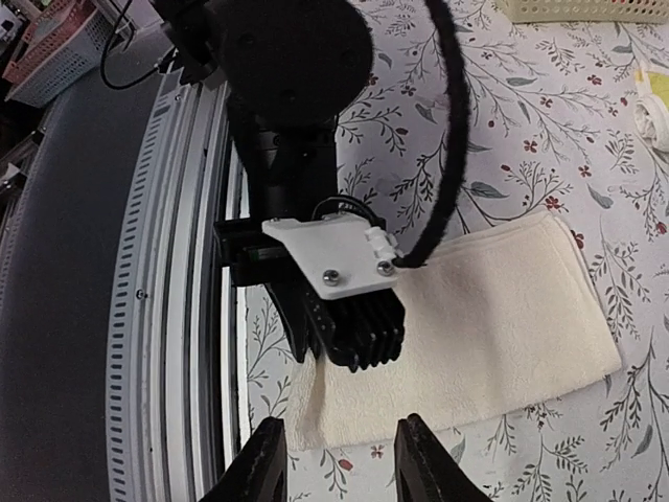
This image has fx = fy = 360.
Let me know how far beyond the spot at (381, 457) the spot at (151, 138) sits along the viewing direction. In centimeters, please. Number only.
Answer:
20
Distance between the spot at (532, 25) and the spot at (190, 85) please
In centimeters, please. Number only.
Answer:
46
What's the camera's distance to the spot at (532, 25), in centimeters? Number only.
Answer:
33
